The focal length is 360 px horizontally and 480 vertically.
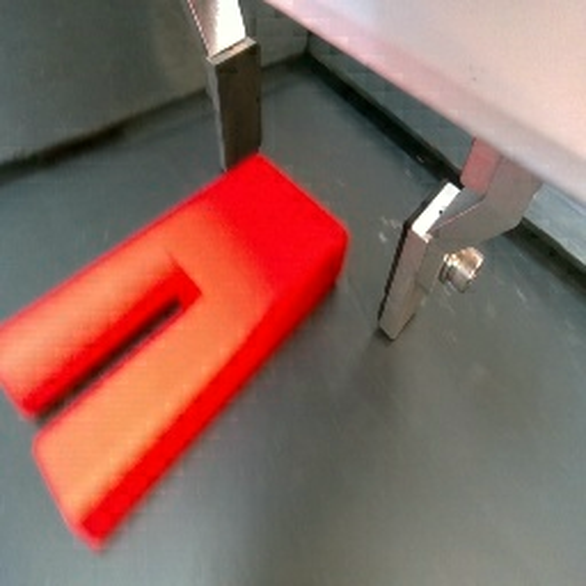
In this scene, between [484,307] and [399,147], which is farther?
[399,147]

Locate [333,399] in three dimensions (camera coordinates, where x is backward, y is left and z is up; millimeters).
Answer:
(-116, -15, -25)

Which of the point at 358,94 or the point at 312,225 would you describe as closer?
the point at 312,225

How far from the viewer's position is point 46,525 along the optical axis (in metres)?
0.09

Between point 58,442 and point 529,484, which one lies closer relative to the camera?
point 58,442

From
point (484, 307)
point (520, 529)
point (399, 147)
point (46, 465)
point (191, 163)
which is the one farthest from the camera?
point (399, 147)

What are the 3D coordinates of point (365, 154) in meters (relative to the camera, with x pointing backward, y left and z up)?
(-0.186, -0.041, 0.055)

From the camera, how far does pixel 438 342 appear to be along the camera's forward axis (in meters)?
0.13

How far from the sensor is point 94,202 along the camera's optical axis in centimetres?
15.0

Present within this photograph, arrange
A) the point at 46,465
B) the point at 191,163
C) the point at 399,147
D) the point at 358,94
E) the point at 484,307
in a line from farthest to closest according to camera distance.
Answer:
1. the point at 358,94
2. the point at 399,147
3. the point at 191,163
4. the point at 484,307
5. the point at 46,465

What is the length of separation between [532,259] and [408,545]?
117 millimetres

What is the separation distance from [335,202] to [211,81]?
6.6 cm

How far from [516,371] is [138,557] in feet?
0.42

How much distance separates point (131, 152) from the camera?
6.65 inches

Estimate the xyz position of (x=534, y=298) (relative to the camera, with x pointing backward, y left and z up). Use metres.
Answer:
(-0.146, -0.102, -0.001)

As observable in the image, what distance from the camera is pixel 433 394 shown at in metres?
0.12

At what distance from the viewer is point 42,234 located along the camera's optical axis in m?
0.14

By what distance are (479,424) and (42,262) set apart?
16.0cm

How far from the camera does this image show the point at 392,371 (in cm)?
12.3

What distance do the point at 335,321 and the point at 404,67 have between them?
0.07 m

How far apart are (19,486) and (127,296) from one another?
4.6cm

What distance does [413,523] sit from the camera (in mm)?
99

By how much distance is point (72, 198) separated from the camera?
15.0 cm
